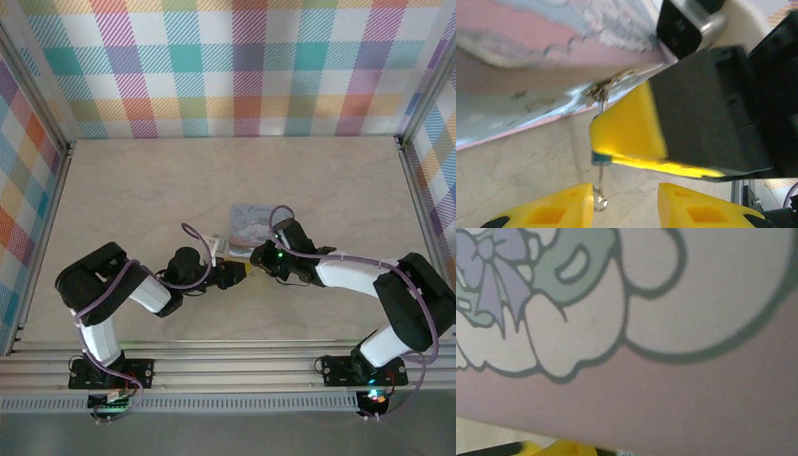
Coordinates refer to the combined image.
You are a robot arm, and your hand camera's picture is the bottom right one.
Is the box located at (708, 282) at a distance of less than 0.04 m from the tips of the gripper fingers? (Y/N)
N.

